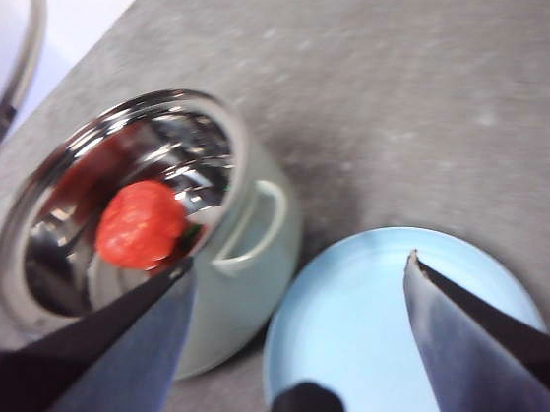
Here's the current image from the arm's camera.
how far is the blue plate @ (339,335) away from the gripper tips
(in m) Use a full sentence. The Euclidean distance from the gripper fingertips to the blue plate is 0.250m.
